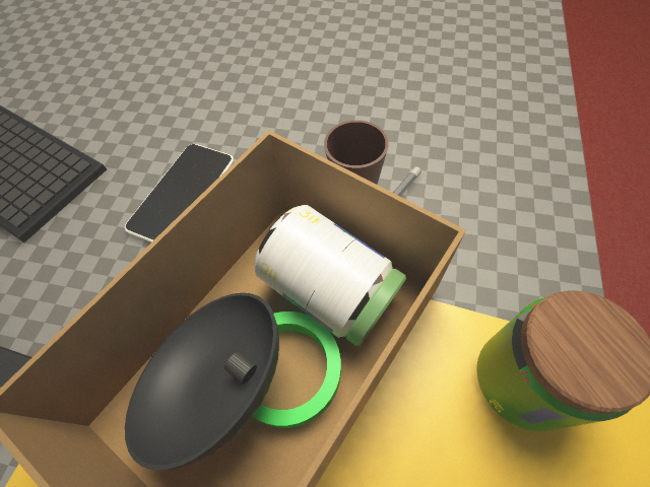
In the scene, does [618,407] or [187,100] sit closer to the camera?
[618,407]

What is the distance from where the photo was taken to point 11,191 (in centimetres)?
48.3

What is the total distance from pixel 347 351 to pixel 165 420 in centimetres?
16.9

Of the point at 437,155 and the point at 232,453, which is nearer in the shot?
the point at 232,453

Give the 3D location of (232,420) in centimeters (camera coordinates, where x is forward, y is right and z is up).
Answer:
(29.9, -7.1, -13.6)

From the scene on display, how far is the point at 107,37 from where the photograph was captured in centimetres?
66.6

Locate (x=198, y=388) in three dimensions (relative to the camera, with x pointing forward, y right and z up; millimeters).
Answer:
(344, -112, -128)

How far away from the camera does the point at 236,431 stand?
0.259 m

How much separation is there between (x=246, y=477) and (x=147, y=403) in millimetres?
104

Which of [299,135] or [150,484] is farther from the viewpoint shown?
[299,135]

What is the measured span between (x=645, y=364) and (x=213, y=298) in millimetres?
362

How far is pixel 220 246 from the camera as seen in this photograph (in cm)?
39.0

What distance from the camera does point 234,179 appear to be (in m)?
0.353

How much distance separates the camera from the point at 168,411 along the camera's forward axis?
1.088 feet

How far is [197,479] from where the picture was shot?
1.083ft

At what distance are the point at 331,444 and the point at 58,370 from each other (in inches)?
8.34

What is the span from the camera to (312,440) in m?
0.340

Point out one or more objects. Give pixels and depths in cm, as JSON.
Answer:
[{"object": "jar", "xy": [566, 363], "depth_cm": 25.5}, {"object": "phone", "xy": [178, 190], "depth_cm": 47.9}, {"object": "cap", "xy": [240, 367], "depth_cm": 30.8}]
